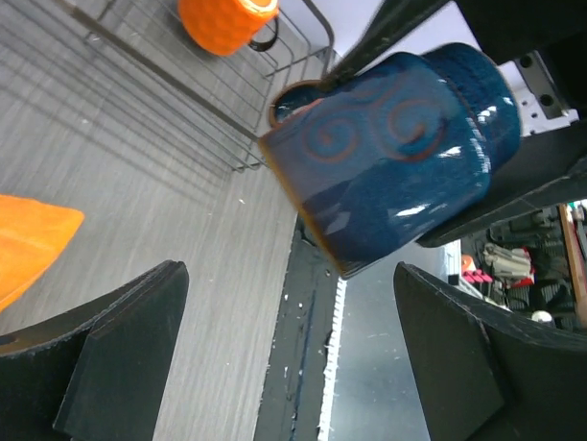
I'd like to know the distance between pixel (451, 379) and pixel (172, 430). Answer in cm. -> Somewhere around 34.2 cm.
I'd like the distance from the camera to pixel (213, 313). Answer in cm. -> Pixel (213, 313) sits about 41.5 cm away.
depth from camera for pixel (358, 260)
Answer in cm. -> About 12.6 cm from the camera.
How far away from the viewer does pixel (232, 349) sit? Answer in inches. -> Depth: 16.6 in.
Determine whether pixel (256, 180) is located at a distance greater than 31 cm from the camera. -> yes
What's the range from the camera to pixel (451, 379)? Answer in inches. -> Around 3.7 in.
